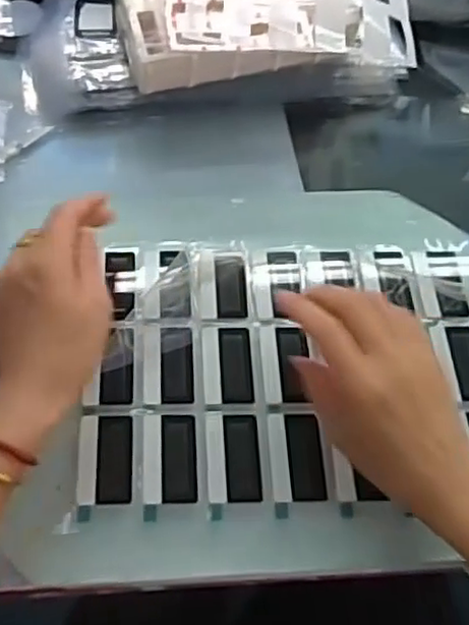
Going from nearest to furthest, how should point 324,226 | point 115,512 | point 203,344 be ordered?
point 115,512 → point 203,344 → point 324,226

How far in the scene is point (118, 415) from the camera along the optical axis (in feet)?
1.445

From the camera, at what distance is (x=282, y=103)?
22.18 inches

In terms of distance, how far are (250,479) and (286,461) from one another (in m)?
0.026

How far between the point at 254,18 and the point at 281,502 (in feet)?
1.124

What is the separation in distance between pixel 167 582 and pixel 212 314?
172mm

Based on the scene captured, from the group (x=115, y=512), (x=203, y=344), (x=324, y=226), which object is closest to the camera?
(x=115, y=512)

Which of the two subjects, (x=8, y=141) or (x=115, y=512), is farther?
(x=8, y=141)

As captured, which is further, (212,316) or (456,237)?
(456,237)

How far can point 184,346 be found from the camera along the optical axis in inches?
18.30

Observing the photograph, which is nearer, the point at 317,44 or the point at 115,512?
the point at 115,512

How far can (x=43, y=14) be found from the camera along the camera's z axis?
54.5 cm

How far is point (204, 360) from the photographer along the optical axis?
0.464 meters

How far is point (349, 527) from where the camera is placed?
1.436 ft

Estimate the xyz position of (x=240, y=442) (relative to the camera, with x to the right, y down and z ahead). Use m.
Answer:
(0.002, 0.082, 0.446)

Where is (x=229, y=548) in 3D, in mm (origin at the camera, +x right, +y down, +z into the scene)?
(-5, 141, 427)

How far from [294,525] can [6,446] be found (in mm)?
188

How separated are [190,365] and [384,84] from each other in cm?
30.4

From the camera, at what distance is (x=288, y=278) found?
1.624ft

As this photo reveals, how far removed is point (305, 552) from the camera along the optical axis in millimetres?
432

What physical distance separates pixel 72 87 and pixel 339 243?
250 mm

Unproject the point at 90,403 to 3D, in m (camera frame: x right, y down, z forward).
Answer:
(-0.097, 0.059, 0.442)

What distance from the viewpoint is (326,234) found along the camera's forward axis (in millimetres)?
518
